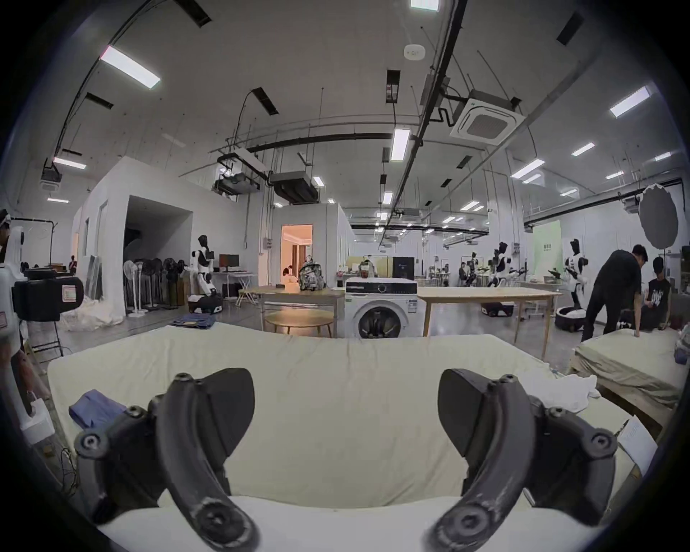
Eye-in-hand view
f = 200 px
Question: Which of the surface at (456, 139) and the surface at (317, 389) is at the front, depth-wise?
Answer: I'd say the surface at (317, 389).

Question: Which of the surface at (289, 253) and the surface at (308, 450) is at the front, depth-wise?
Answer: I'd say the surface at (308, 450).

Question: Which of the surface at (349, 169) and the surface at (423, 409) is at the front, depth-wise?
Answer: I'd say the surface at (423, 409).

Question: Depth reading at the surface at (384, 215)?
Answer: Around 8.50 m.

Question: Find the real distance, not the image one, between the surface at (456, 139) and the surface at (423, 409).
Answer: Approximately 7.57 m.

